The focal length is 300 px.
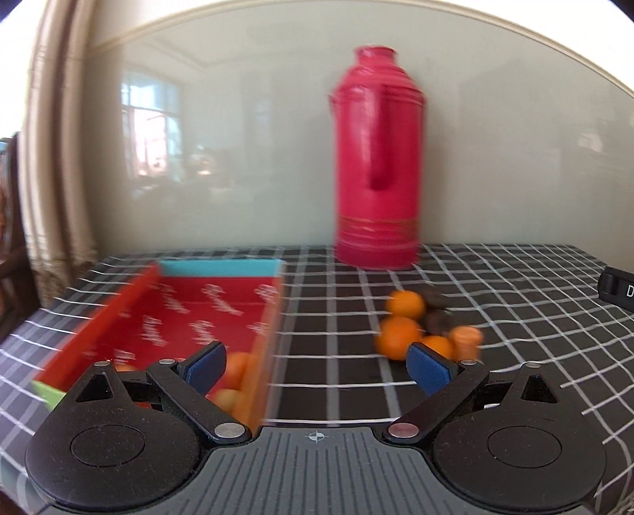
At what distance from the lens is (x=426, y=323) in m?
0.266

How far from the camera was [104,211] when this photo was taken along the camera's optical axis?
555 millimetres

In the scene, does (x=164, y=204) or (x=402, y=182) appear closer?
(x=402, y=182)

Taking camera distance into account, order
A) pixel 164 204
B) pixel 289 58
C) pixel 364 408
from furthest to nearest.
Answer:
pixel 164 204
pixel 289 58
pixel 364 408

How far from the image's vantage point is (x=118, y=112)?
47.7cm

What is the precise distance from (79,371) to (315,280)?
1.034 feet

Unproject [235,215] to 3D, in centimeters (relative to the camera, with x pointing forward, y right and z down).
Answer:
(56.2, -15.8, -11.3)

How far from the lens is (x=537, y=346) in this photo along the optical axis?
0.784ft

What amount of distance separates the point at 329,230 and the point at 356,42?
0.383m

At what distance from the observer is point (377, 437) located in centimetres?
6.0

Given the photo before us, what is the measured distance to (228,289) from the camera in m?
0.342

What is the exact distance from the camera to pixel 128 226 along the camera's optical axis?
0.569 metres

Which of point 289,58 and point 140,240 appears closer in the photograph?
point 289,58

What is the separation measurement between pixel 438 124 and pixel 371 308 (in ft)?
1.310

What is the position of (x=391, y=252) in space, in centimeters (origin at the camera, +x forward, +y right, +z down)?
(43.4, 11.3, -3.1)

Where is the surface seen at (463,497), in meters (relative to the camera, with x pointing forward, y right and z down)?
(0.038, 0.027, 0.041)

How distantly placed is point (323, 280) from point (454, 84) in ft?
1.541

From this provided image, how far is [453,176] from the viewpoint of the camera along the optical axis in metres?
0.523

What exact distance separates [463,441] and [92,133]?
0.795 m

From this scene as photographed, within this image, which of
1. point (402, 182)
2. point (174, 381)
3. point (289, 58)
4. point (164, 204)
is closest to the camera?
point (174, 381)

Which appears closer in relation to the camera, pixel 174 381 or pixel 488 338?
pixel 174 381

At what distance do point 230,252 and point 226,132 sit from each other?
23.4cm

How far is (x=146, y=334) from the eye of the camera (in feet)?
0.922
